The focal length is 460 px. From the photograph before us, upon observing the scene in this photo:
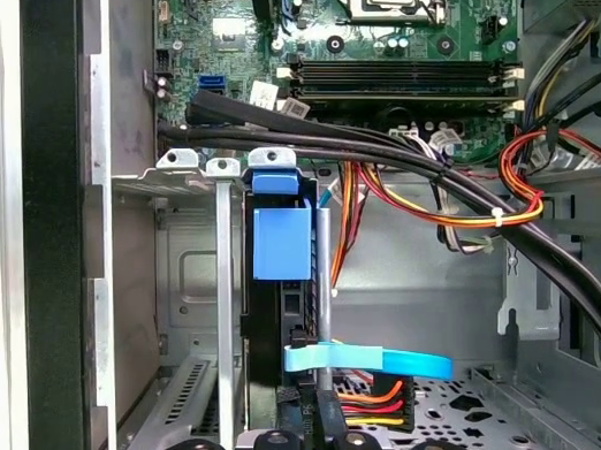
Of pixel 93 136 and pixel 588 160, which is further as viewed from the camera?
pixel 588 160

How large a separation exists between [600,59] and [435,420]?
0.27 meters

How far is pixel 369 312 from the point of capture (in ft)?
1.07

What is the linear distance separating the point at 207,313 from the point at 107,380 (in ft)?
0.54

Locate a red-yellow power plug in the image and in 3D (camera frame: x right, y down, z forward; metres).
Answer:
(373, 401), at (0.028, 0.068, 0.176)

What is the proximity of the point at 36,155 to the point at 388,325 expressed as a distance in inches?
9.98

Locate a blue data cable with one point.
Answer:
(366,358)

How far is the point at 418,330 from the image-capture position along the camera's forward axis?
0.33 meters

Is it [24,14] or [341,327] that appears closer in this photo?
[24,14]

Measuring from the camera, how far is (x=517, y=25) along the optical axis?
0.32 metres

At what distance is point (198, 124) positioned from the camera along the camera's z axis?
0.28 m

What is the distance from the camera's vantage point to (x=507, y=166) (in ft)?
0.93

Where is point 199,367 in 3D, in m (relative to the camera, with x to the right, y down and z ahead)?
(-0.065, 0.092, 0.290)

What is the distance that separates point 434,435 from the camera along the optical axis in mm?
239

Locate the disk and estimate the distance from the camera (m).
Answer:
(281, 238), 0.165 m

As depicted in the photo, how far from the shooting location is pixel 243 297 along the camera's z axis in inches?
6.74

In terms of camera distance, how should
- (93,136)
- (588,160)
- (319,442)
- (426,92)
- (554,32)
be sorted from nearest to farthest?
1. (319,442)
2. (93,136)
3. (588,160)
4. (426,92)
5. (554,32)

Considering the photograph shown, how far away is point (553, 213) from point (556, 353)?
0.09m

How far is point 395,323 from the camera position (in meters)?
0.33

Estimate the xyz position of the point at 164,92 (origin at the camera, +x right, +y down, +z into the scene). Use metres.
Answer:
(-0.088, -0.085, 0.291)
